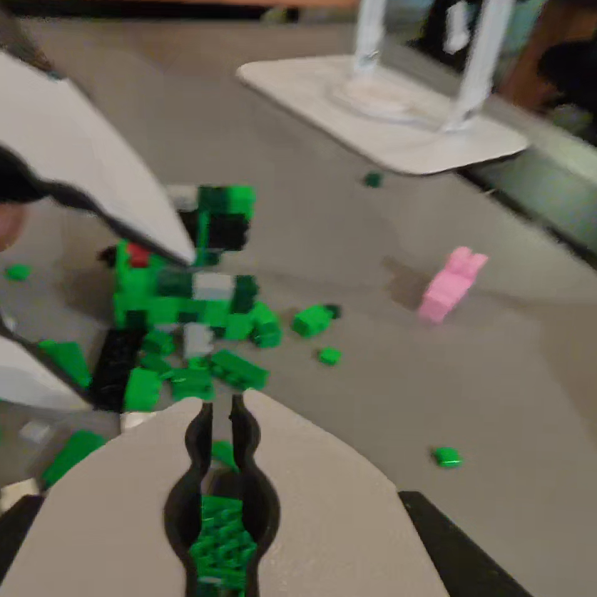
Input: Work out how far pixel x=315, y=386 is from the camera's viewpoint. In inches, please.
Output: I'd estimate 10.1 in.
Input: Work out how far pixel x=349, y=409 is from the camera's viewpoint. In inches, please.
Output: I'd estimate 9.8 in.
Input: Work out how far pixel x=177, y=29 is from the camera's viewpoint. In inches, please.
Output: I'd estimate 25.9 in.
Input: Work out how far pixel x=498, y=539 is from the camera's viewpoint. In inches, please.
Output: I'd estimate 8.2 in.
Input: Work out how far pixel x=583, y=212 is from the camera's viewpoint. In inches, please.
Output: I'd estimate 18.8 in.
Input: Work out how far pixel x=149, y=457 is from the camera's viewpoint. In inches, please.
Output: I'd estimate 3.8 in.
